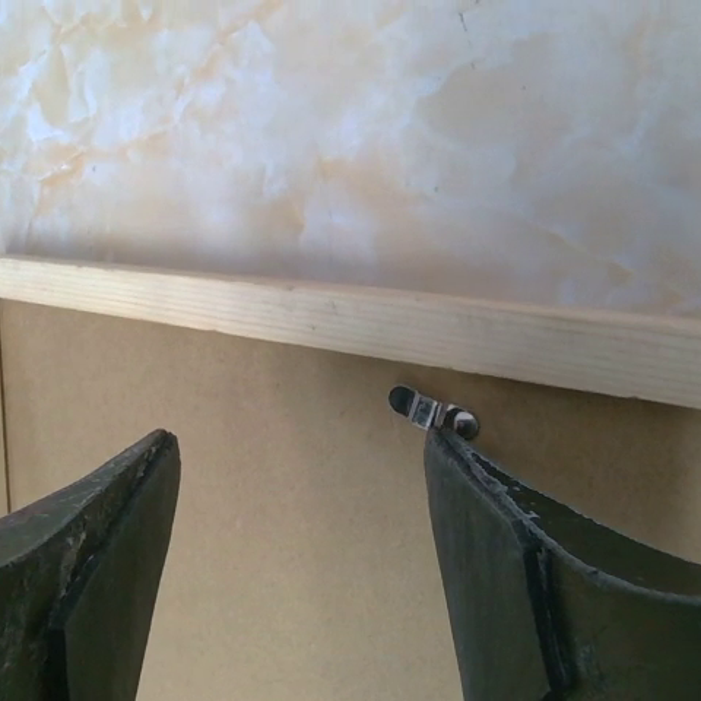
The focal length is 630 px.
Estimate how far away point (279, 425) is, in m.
0.190
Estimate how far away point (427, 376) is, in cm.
15.8
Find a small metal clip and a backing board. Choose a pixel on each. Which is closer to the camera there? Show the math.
Small metal clip: at (433, 415), depth ≈ 15.3 cm
Backing board: at (298, 612), depth ≈ 19.6 cm
Comparison: 15.3 < 19.6
Closer: small metal clip
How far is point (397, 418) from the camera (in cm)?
16.6
